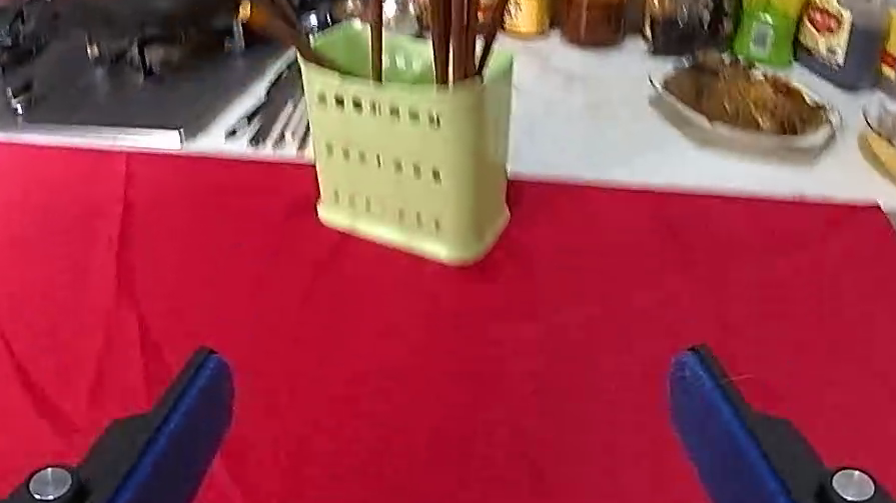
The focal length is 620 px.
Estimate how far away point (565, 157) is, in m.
0.568
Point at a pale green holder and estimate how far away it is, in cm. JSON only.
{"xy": [409, 159], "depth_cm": 41.1}
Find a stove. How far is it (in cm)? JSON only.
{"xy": [20, 59], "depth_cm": 82.0}
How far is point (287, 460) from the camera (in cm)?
29.8
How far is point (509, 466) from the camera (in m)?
0.297
